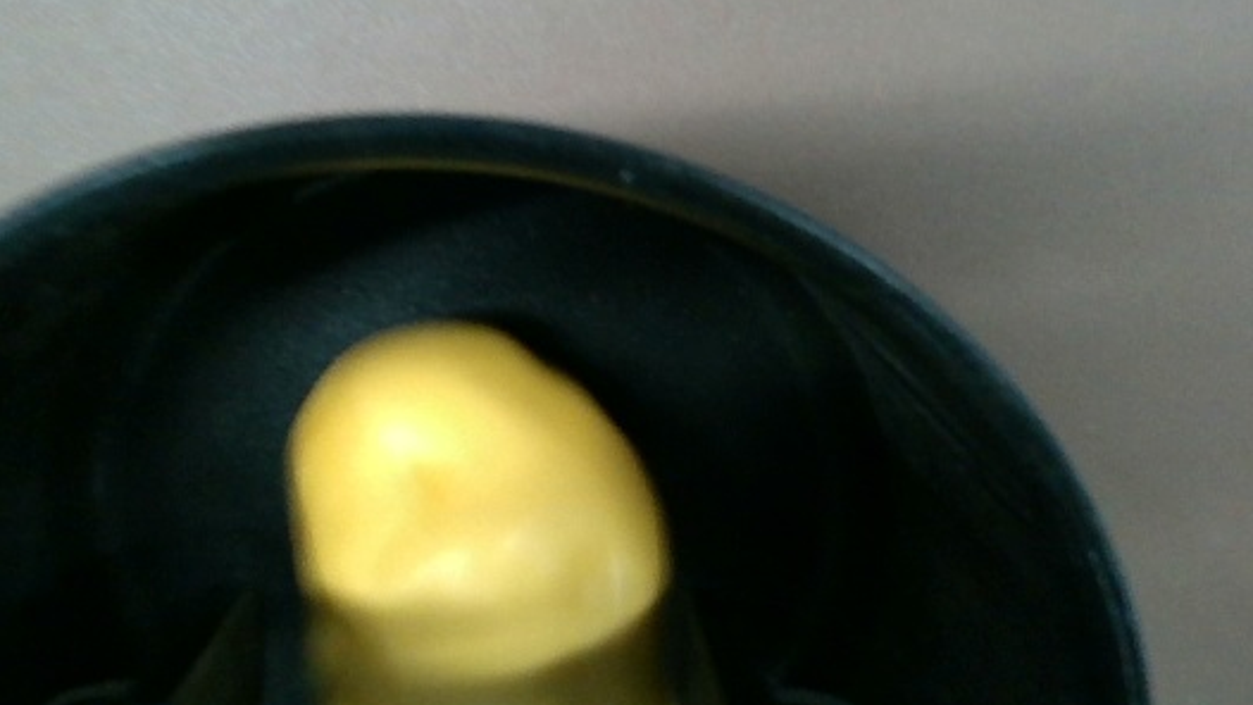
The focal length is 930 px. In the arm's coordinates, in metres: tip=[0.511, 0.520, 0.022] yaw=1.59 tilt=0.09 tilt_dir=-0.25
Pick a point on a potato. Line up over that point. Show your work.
Potato: pixel (479, 546)
Going straight down, the gripper lands at: (476, 622)
Gap right in the image: about 0.003 m
Gap up in the image: about 0.028 m
Image right, in the arm's axes = (cos(yaw), sin(yaw)) = (cos(1.59), sin(1.59)) = (-0.019, 1.000)
Image up, in the arm's axes = (-sin(yaw), cos(yaw)) = (-1.000, -0.019)
Move = gap right * image right + gap up * image up = 0.003 * (-0.019, 1.000) + 0.028 * (-1.000, -0.019) = (-0.028, 0.002) m
New position = tip + move = (0.511, 0.520) + (-0.028, 0.002) = (0.483, 0.522) m
Length of the move = sqrt((-0.028)^2 + 0.002^2) = 0.028 m
Already lined up (within 0.02 m)? 0.028 >= 0.02, so no
